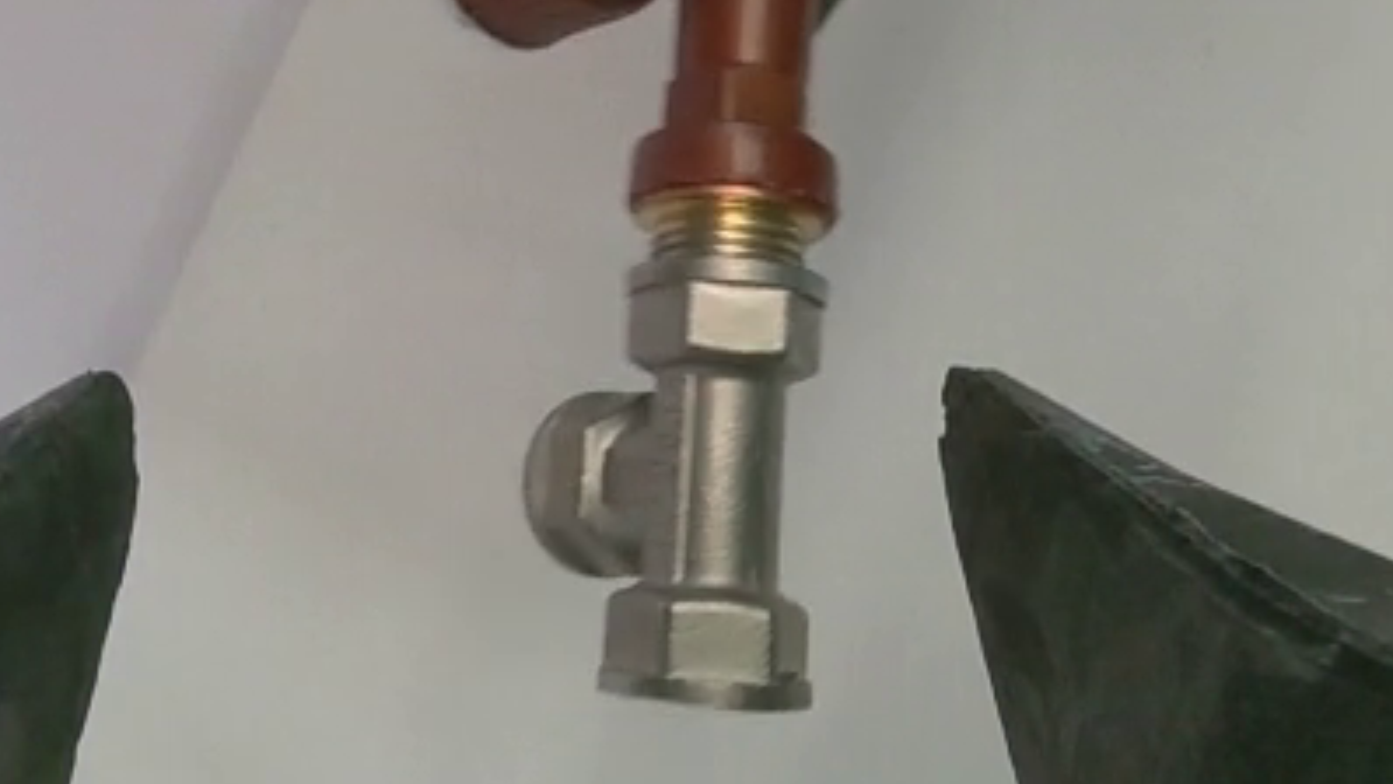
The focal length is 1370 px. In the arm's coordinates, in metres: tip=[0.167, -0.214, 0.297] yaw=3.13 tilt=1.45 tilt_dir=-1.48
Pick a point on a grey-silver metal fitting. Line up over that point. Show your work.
Grey-silver metal fitting: pixel (719, 488)
Spot straight below the gripper: (620, 451)
Offset right in the picture ≈ 0.013 m
Offset up in the picture ≈ -0.008 m
Picture right, in the arm's axes = (cos(yaw), sin(yaw)) = (cos(3.13), sin(3.13)) = (-1.000, 0.012)
Picture up, in the arm's axes = (-sin(yaw), cos(yaw)) = (-0.012, -1.000)
Move = offset right × picture right + offset up × picture up = 0.013 × (-1.000, 0.012) + (-0.008) × (-0.012, -1.000) = (-0.013, 0.008) m
Goal = tip + move = (0.167, -0.214) + (-0.013, 0.008) = (0.154, -0.206) m
Length of the move = √((-0.013)² + 0.008²) = 0.015 m
Lined up already (within 0.02 m)? 0.015 < 0.02, so yes
